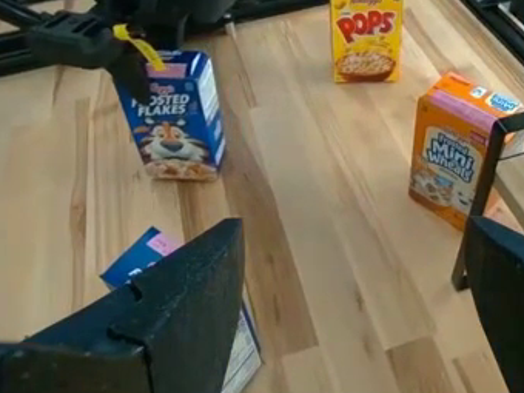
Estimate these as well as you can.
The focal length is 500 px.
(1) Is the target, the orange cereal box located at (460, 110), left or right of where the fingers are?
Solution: Right, judging by the image.
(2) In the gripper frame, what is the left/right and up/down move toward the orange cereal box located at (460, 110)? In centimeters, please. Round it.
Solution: It's 9cm right and 4cm down in the gripper's frame.
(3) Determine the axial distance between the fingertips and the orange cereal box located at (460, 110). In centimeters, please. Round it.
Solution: Roughly 25cm.
